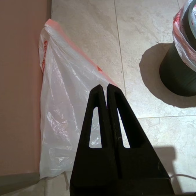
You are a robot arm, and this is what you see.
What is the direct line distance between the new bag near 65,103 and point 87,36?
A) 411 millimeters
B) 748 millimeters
A) 411 millimeters
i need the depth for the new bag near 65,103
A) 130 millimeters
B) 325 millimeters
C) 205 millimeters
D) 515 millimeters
D) 515 millimeters
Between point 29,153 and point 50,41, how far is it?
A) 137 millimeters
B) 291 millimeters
B) 291 millimeters
